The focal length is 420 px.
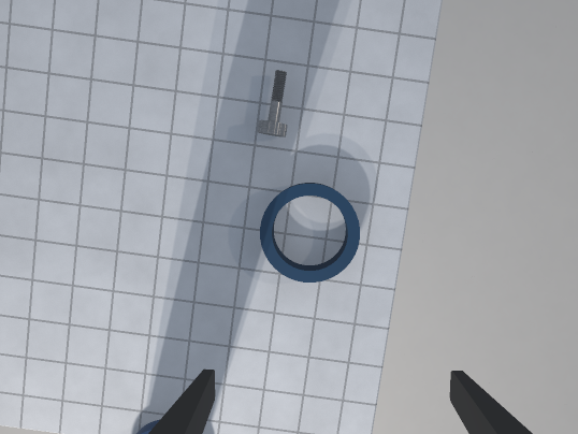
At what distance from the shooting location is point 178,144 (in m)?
0.441

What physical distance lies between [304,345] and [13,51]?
42.9 centimetres

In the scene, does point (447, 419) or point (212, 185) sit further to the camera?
point (447, 419)

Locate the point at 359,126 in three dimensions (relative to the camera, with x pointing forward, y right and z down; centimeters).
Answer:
(43.1, 7.3, -9.4)

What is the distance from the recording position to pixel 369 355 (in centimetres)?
45.9

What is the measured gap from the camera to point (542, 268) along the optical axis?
1.325 meters

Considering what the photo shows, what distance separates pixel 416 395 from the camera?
1.390m

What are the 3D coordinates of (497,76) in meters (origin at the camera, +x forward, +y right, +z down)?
(1.263, 0.639, -0.429)

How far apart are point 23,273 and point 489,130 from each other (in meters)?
1.263

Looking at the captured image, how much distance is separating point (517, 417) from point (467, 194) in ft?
2.489

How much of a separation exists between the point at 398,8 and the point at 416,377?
1.253 m

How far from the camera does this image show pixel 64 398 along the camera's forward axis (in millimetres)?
478

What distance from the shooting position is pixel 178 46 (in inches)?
16.89

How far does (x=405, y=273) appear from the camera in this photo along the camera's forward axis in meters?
1.345

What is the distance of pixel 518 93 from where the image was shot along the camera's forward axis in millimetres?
1266
